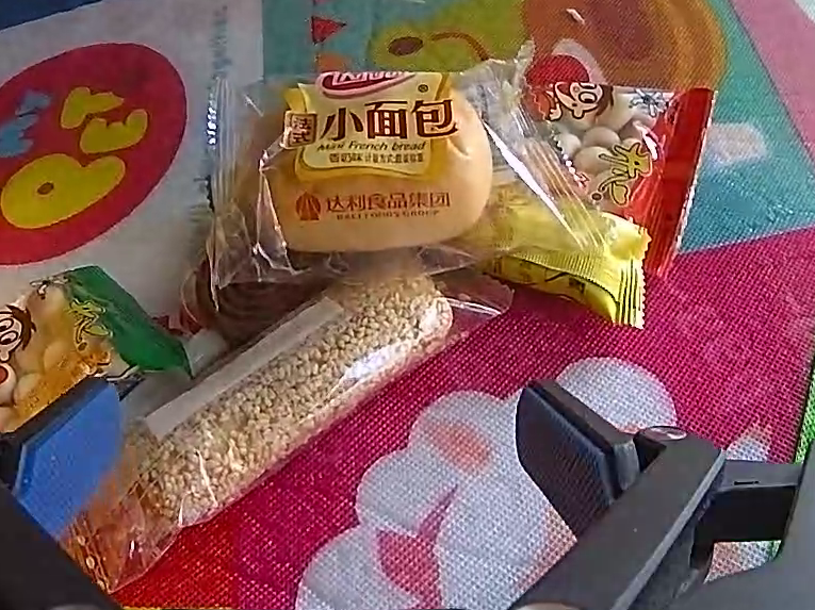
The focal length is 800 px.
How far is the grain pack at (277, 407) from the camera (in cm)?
21.2
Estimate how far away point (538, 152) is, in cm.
21.5
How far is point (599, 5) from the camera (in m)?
0.30
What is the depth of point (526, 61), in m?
0.30
